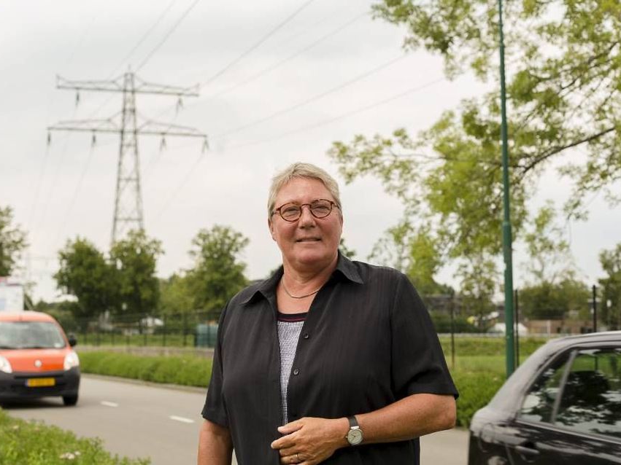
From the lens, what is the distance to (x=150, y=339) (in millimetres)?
40787

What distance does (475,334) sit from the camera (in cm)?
2462

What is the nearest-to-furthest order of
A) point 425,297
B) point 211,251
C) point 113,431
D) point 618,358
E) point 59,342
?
1. point 618,358
2. point 113,431
3. point 59,342
4. point 425,297
5. point 211,251

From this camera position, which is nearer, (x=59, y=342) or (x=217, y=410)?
(x=217, y=410)

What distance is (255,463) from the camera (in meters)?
3.15

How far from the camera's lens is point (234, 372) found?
324cm

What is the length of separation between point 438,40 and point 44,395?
31.6 feet

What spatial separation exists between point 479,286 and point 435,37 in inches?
288

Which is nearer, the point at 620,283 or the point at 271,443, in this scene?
the point at 271,443

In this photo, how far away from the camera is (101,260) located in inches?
2566

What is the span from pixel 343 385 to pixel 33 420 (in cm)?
747

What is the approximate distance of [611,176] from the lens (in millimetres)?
19287

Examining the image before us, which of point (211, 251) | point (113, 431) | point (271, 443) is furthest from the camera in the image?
point (211, 251)

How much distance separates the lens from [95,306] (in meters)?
65.2

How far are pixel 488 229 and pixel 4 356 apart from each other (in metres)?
9.65

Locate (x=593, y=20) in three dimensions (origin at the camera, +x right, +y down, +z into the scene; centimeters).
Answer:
(450, -338, 1685)

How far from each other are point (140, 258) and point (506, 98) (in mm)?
45906

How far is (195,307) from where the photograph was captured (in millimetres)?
57756

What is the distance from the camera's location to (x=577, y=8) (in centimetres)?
1743

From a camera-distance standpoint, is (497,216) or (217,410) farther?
(497,216)

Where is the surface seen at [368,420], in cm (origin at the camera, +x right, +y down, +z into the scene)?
(17, 53, 299)

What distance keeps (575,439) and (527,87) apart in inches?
558

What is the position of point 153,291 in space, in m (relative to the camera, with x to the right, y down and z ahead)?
(-9.38, 3.51, 62.93)
